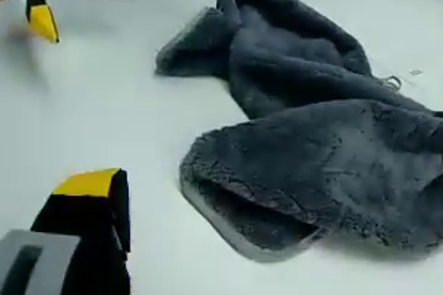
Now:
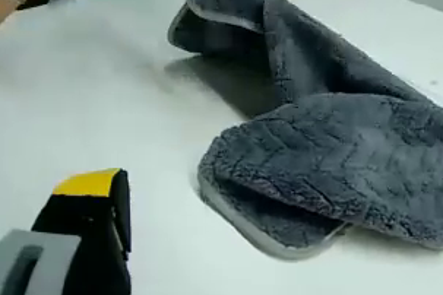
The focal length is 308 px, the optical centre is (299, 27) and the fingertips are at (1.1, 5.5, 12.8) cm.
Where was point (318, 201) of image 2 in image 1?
[292, 207]
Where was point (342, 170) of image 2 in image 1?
[318, 177]
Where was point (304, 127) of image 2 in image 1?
[284, 133]
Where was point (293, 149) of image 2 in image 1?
[271, 154]
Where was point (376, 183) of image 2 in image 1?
[354, 190]
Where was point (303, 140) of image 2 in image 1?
[282, 146]
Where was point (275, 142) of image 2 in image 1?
[254, 146]
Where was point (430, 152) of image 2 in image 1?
[413, 160]
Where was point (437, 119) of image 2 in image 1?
[424, 127]
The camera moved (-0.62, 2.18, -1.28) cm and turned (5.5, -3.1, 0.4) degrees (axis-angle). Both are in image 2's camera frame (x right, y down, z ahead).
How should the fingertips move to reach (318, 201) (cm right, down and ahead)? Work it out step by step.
Same point in image 1: (292, 207)
Lens distortion: too large to triangulate
Depth by eye: about 18.2 cm
Right of the camera: about 1.3 cm
Down from the camera: about 11.6 cm
Offset = (right, down, depth) - fingertips = (1.3, 11.6, 18.2) - (1.1, 5.5, 12.8) = (0.2, 6.1, 5.4) cm
Would the fingertips close on that exact spot? no
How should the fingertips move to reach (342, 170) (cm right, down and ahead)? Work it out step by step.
Same point in image 1: (318, 177)
Lens distortion: significant, but it mostly cancels in the depth
With the camera's turn undone = (318, 177) rotated by (-5.5, 3.1, -0.4) degrees = (338, 216)
Disparity in y = 216 - 170 = 46 px
Pixels from centre = 216 - 27 = 189 px
Depth = (focal length * move down - pixels from centre * move ahead) / disparity = (308 * 2.18 - 189 * (-1.28)) / 46 = (671.44 - (-241.92)) / 46 = 913.36 / 46 = 19.9 cm
Right of the camera: about 3.0 cm
Down from the camera: about 10.1 cm
Offset = (right, down, depth) - fingertips = (3.0, 10.1, 19.9) - (1.1, 5.5, 12.8) = (1.9, 4.6, 7.1) cm
Would the fingertips close on that exact spot? no
